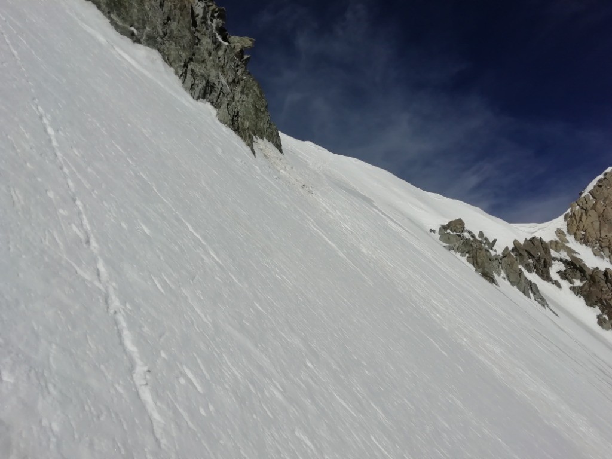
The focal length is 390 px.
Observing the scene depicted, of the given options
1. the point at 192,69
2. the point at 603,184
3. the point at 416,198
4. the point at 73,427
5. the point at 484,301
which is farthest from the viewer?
the point at 603,184

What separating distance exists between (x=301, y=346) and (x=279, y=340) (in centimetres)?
55

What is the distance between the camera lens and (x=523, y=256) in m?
54.8

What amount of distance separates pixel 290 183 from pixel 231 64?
31.9ft

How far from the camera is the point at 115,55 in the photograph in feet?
52.2

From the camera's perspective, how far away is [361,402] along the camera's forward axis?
6.38 meters

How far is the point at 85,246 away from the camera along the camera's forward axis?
14.8 feet

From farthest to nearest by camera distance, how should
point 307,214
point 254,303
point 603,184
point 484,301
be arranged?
point 603,184 → point 484,301 → point 307,214 → point 254,303

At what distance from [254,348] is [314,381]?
3.77 feet

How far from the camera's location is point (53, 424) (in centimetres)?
250

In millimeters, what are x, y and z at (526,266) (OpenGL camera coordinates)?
(31224, -5211, -55219)

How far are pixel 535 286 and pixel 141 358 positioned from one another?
50.4m

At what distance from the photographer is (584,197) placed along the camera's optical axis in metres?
74.3

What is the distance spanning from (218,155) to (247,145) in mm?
5565

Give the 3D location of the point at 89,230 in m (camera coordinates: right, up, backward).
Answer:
(-2.69, -0.02, -4.84)

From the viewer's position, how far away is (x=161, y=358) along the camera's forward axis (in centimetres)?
383

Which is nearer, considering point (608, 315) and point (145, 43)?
point (145, 43)

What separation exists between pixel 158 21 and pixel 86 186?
62.3ft

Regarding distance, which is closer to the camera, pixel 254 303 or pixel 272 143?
pixel 254 303

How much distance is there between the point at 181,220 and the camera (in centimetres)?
741

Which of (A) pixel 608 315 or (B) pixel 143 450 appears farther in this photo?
(A) pixel 608 315

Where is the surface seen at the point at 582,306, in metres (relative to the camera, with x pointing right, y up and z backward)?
(39.57, -10.99, -55.75)

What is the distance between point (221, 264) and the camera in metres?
7.10
